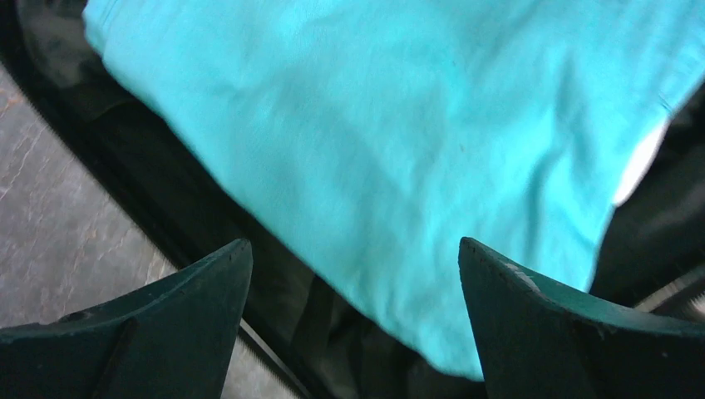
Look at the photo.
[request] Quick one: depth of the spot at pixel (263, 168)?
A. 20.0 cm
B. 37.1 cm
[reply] A
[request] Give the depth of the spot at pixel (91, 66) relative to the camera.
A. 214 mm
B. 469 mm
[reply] A
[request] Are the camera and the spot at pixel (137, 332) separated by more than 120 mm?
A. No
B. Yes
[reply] A
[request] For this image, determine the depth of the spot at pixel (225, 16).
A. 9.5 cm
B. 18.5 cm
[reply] B
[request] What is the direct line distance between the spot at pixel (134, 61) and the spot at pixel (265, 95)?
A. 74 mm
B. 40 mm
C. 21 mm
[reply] A
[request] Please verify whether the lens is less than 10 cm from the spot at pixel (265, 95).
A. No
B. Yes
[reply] A
